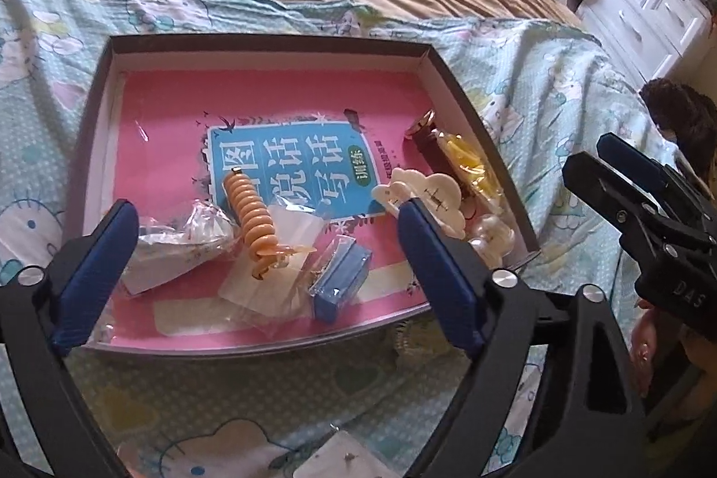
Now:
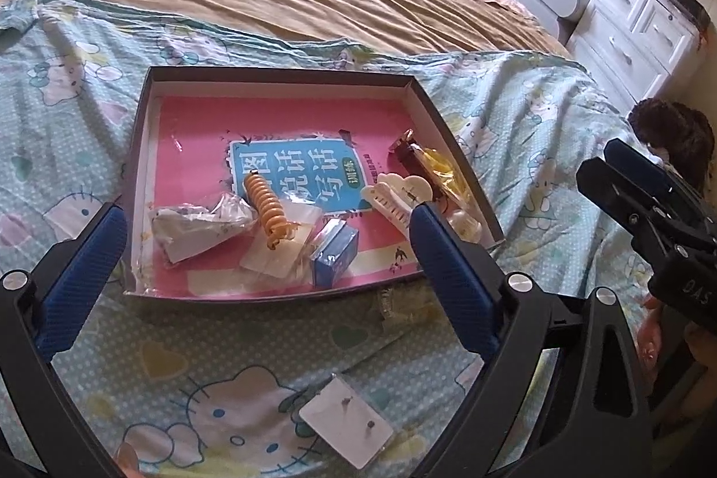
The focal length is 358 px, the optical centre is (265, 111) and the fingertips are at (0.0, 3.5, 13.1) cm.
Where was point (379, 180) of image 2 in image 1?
[395, 177]
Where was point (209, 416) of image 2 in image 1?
[186, 473]
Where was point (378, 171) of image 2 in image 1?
[392, 164]
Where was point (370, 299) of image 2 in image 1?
[383, 331]
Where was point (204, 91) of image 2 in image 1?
[177, 63]
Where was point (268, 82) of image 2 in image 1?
[257, 51]
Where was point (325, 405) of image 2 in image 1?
[325, 464]
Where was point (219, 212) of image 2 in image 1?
[188, 230]
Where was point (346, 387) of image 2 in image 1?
[350, 441]
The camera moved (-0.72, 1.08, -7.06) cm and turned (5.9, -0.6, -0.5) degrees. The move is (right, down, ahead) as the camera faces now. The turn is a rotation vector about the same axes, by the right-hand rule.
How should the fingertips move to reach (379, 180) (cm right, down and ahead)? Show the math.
In image 1: (395, 177)
Lens distortion: small
With the camera's turn undone = (395, 177) rotated by (-5.9, 0.6, 0.5) degrees = (402, 218)
Shift in y = 218 − 180 = 38 px
Pixels from centre = 218 − 111 = 107 px
Depth = (focal length × move down − pixels from centre × move ahead) / shift = (358 × 1.08 − 107 × (-7.06)) / 38 = (386.64 − (-755.42)) / 38 = 1142.06 / 38 = 30.1 cm
Right of the camera ≈ 10.0 cm
Down from the camera ≈ 6.1 cm
Offset = (right, down, depth) − fingertips = (10.0, 6.1, 30.1) − (0.0, 3.5, 13.1) = (10.0, 2.6, 17.0) cm
Is that point where the fingertips would close? no
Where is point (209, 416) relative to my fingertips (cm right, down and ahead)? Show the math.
In image 1: (186, 473)
Lens distortion: too large to triangulate
Depth ≈ 16.0 cm
Right of the camera ≈ -3.5 cm
Down from the camera ≈ 19.0 cm
Offset = (right, down, depth) − fingertips = (-3.5, 19.0, 16.0) − (0.0, 3.5, 13.1) = (-3.5, 15.5, 2.9) cm
Is that point where the fingertips would close? no
